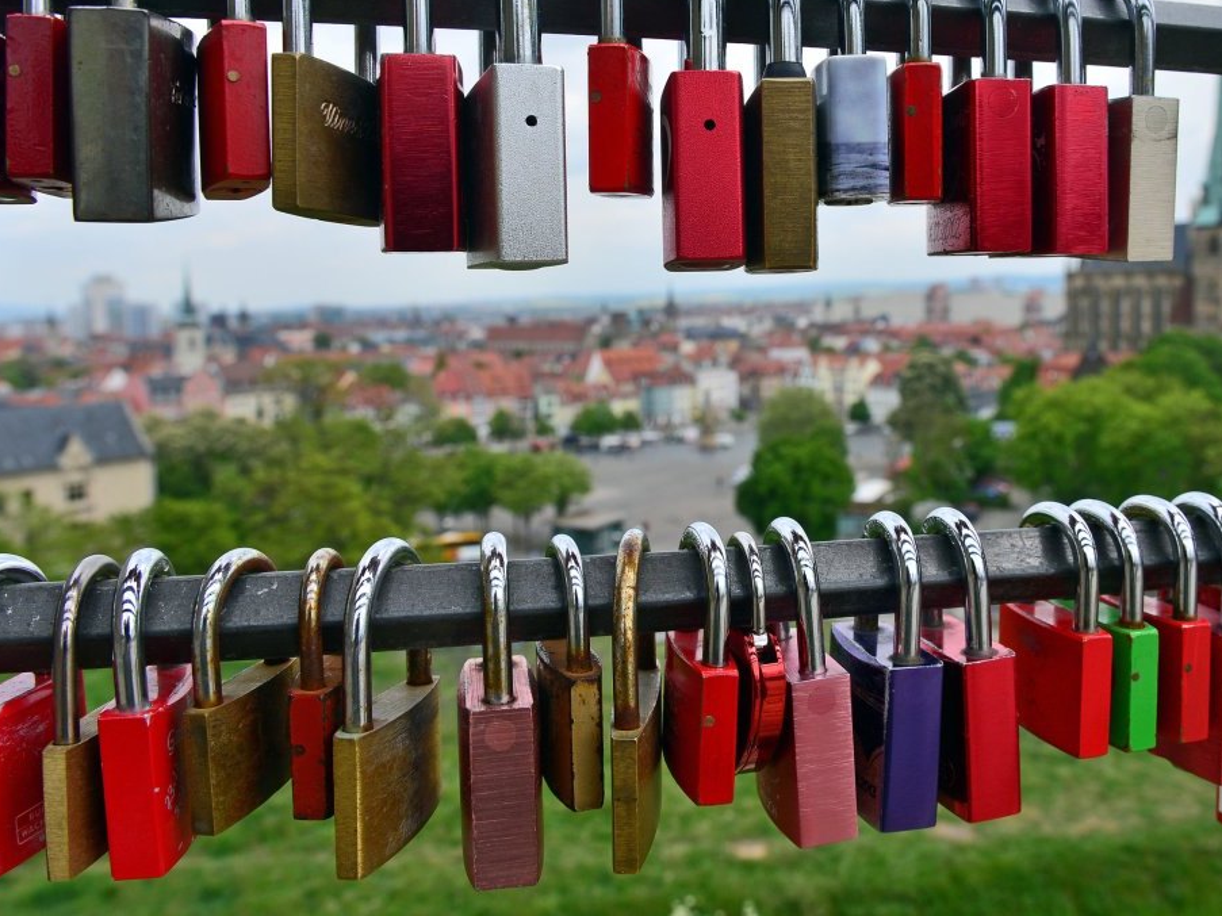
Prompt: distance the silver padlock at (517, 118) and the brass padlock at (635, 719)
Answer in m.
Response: ~0.13 m

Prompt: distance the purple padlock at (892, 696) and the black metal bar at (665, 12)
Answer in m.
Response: ~0.16 m

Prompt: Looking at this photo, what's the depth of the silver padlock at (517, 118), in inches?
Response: ~13 in

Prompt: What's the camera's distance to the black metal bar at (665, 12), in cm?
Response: ~35 cm

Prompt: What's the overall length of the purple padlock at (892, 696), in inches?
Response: ~3 in

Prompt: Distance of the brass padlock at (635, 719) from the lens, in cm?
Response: ~33 cm

